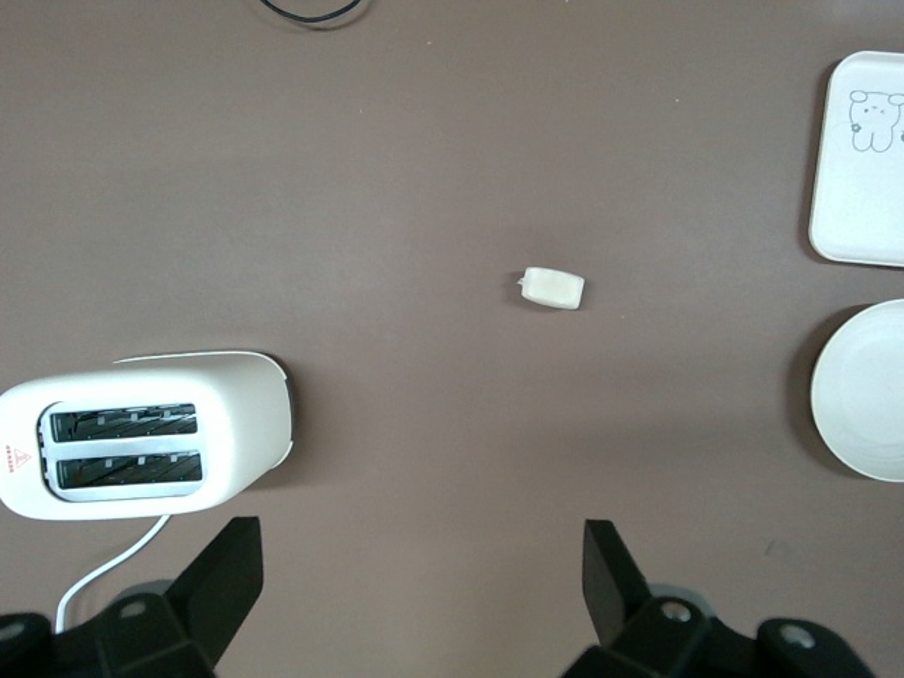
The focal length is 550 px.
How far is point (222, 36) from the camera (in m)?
0.592
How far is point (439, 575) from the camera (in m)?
0.626
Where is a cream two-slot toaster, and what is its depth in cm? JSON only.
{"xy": [143, 432], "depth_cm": 51.8}
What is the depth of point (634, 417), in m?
0.612
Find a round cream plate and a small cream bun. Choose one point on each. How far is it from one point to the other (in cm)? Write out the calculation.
Round cream plate: at (869, 396), depth ≈ 60.1 cm
Small cream bun: at (552, 287), depth ≈ 56.9 cm
Gap across the image ≈ 37.6 cm
Depth gap = 60.1 − 56.9 = 3.2 cm
Straight-line distance = √(gap across the image² + depth gap²) = √(37.6² + 3.2²) = 37.7 cm
